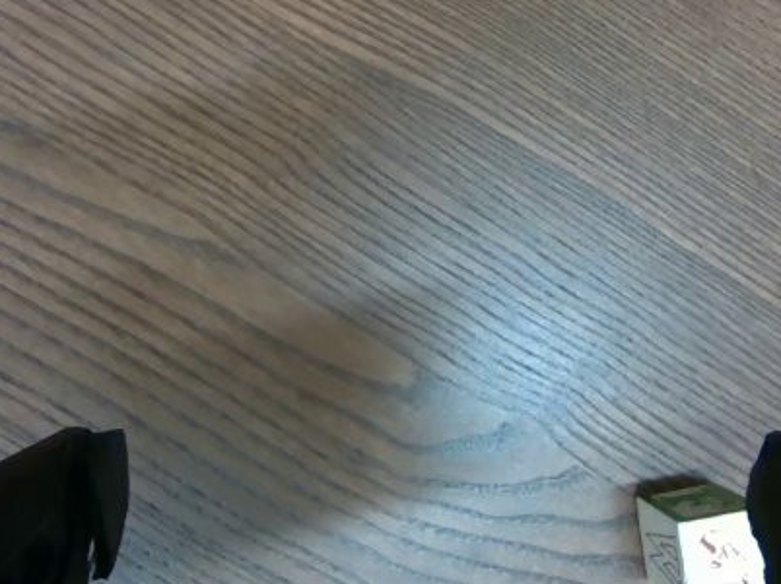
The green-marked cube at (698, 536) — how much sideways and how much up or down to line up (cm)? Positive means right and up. [+9.0, -9.7]
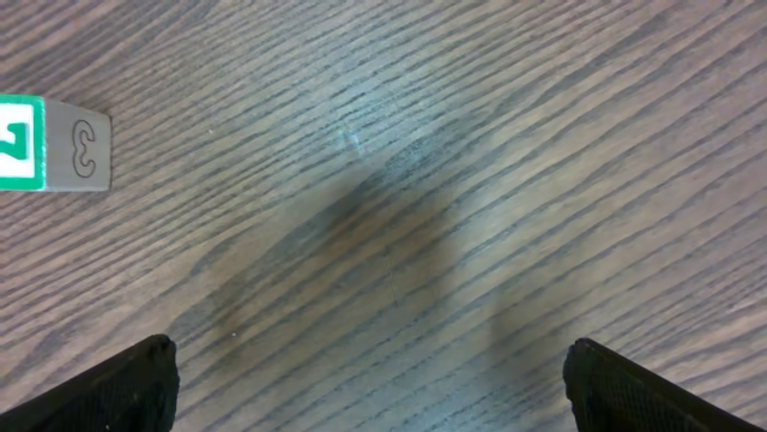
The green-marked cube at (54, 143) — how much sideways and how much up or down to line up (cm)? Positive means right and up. [-10.6, +4.0]
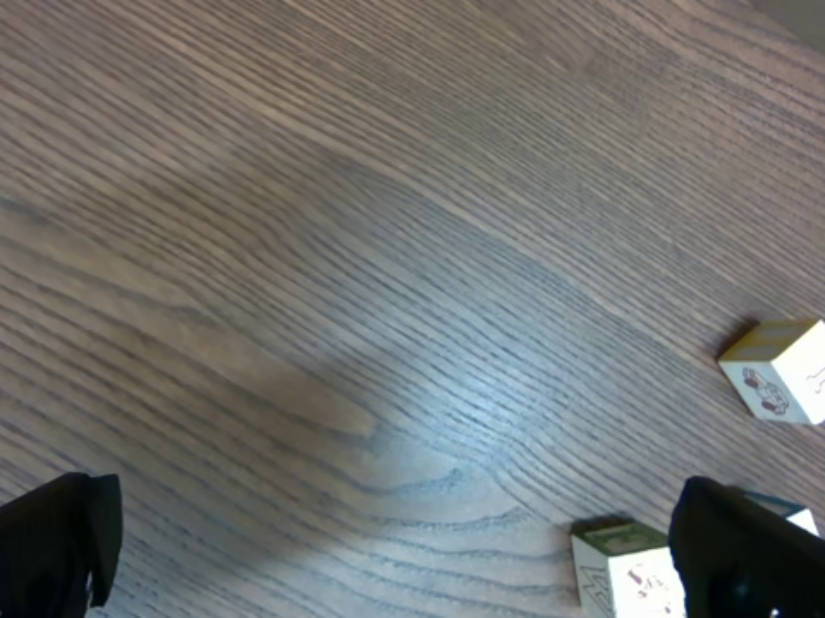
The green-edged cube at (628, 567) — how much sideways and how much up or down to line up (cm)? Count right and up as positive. [+9.0, -9.6]
